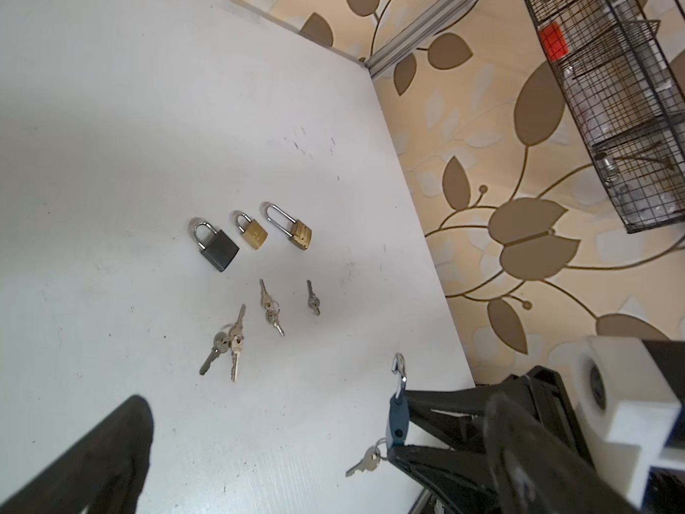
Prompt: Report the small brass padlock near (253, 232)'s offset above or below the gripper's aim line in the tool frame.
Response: down by 8.8 cm

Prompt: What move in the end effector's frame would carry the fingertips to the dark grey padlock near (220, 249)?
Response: left by 9.9 cm; down by 8.4 cm; forward by 23.2 cm

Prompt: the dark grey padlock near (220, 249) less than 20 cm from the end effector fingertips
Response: no

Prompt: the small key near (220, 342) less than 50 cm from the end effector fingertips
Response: yes

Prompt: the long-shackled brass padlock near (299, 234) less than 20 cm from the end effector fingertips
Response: no

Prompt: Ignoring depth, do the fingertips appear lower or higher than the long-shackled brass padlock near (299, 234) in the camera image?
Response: lower

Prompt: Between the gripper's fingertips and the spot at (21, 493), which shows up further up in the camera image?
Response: the gripper's fingertips

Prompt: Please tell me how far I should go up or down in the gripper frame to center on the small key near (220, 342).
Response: down by 14.9 cm

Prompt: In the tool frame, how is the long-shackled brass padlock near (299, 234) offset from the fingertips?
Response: left by 2.2 cm; down by 11.3 cm; forward by 31.4 cm

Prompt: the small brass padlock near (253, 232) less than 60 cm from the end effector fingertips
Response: yes

